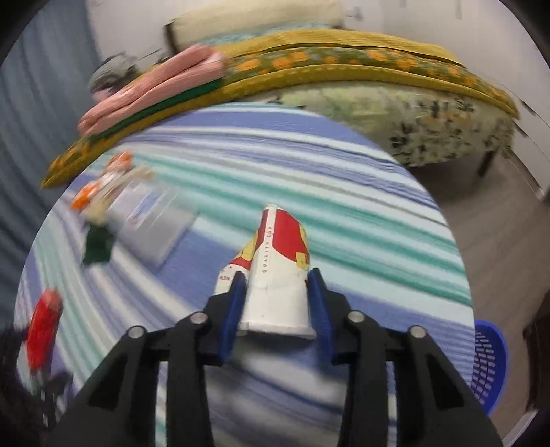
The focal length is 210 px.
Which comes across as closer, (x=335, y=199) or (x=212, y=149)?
(x=335, y=199)

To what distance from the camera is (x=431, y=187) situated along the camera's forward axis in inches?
27.36

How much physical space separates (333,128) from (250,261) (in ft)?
0.61

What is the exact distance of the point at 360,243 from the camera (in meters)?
0.14

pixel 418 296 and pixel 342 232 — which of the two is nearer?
pixel 418 296

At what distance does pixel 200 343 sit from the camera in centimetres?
6.4

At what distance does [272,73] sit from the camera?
32.8 centimetres

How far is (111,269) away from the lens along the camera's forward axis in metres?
0.15

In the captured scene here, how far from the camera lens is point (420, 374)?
43 mm

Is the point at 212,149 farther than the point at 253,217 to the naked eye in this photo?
Yes

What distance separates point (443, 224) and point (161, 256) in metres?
0.23

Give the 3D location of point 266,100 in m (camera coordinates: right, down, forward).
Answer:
(-0.015, -0.245, 0.358)

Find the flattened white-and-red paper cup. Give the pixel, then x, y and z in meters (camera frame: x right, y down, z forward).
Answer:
[278,275], at (0.002, 0.025, 0.106)

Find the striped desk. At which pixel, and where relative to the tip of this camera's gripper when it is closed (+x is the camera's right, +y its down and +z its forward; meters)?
[344,193], offset (0.055, -0.064, 0.033)

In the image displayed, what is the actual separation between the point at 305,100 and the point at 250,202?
306 mm

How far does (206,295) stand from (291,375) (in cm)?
7.4

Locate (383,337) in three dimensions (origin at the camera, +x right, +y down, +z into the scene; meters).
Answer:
(0.039, 0.039, 0.061)

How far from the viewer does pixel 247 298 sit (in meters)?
0.10

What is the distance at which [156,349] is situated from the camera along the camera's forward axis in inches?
2.41
